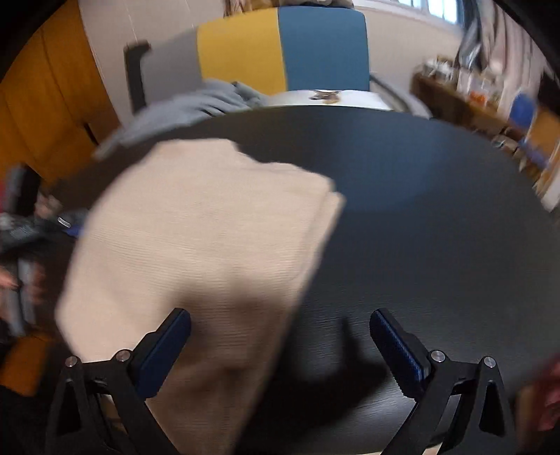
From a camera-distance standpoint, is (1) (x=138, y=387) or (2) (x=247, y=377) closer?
(1) (x=138, y=387)

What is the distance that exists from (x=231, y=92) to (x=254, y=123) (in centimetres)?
52.0

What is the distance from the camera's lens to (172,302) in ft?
0.43

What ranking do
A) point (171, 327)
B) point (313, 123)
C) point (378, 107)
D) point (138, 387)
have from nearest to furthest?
1. point (138, 387)
2. point (171, 327)
3. point (313, 123)
4. point (378, 107)

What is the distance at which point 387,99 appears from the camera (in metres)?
0.58

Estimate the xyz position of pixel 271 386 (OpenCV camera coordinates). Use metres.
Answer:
(-0.006, 0.095, 0.121)

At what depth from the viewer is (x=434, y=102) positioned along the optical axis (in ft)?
2.66

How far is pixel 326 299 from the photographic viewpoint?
0.16 m

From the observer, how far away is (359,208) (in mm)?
206

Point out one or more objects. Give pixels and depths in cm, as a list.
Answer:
- crumpled grey garment [182,109]: 66.1 cm
- table [420,210]: 19.4 cm
- white seat [350,98]: 58.7 cm

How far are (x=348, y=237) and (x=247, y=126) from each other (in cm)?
30.2

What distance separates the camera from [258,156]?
286 millimetres

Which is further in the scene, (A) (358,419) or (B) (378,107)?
(B) (378,107)

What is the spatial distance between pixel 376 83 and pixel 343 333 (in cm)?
98.0

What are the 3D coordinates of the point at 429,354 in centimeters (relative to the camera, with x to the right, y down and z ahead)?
(6.3, 4.6, 6.5)

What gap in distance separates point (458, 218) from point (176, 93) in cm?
119.2

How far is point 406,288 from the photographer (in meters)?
0.15

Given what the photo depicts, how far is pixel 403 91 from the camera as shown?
1.627 feet
